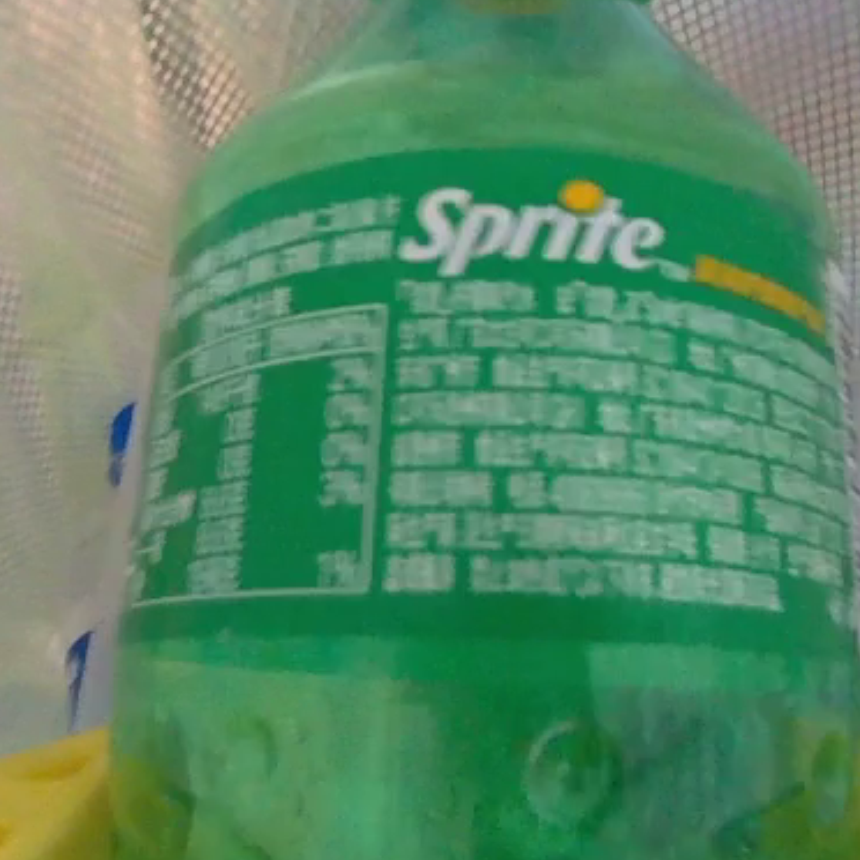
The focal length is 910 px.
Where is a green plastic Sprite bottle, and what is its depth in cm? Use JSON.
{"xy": [498, 445], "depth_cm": 6.3}
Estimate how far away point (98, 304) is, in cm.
20.7
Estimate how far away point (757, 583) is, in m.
0.07
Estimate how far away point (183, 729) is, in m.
0.07
